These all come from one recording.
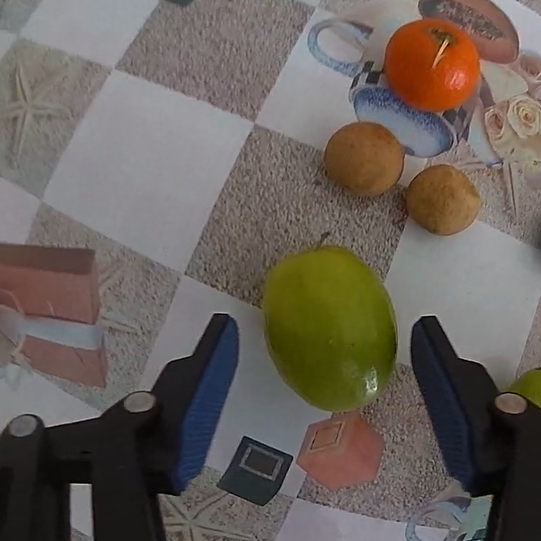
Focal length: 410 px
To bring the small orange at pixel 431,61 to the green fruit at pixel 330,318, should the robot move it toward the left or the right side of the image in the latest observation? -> Left
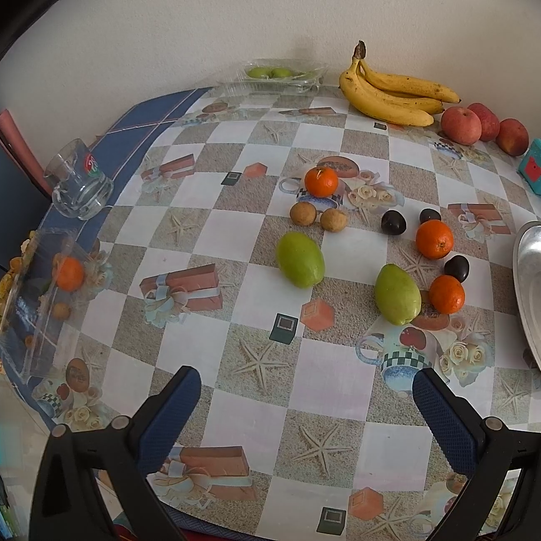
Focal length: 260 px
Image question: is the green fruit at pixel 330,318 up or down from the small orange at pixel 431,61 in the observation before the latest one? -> Down
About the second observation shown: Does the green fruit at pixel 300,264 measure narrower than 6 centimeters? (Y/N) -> Y
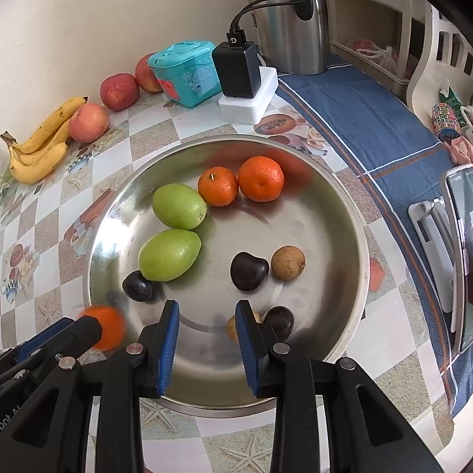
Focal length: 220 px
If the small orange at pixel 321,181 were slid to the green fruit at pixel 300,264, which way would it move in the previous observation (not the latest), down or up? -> Down
